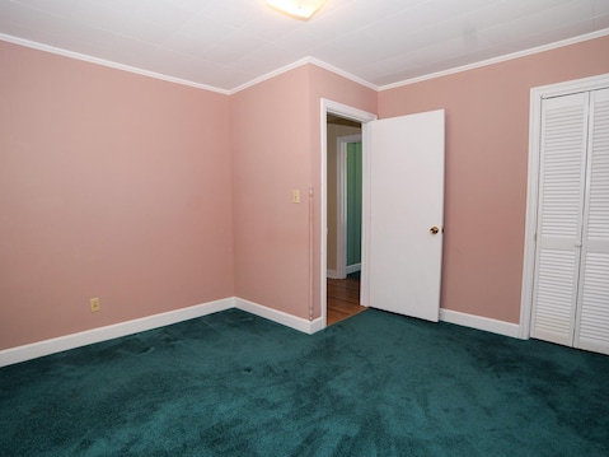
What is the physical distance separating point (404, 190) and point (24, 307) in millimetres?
3403

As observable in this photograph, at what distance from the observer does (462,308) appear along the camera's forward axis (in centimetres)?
336

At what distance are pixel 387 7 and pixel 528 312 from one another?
8.68 ft

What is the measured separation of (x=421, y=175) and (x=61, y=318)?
3391mm

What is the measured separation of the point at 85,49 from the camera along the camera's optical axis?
2628 millimetres

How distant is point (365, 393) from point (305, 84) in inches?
95.5

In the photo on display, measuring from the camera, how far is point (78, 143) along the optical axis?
2751mm

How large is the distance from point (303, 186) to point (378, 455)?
2.06 meters

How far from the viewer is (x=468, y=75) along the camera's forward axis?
3.15 m

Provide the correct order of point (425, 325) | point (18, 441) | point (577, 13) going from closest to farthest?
point (18, 441)
point (577, 13)
point (425, 325)

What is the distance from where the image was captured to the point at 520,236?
117 inches

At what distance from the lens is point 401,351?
2.81 metres

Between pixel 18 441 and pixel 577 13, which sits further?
pixel 577 13

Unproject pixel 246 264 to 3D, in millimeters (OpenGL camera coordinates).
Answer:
(-644, -388, -3755)

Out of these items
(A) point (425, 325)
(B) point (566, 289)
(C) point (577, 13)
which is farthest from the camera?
(A) point (425, 325)

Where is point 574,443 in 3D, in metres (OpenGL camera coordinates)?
(1.36, -1.09, -1.79)

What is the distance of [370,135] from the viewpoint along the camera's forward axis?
3.65 meters

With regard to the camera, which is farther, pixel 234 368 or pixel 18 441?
pixel 234 368

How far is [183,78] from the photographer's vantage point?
3297 millimetres

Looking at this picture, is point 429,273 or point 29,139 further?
point 429,273

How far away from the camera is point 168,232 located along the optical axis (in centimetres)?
334

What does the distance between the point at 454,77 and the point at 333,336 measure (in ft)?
8.61

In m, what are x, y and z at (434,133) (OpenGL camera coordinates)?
(1.20, 0.89, -3.24)
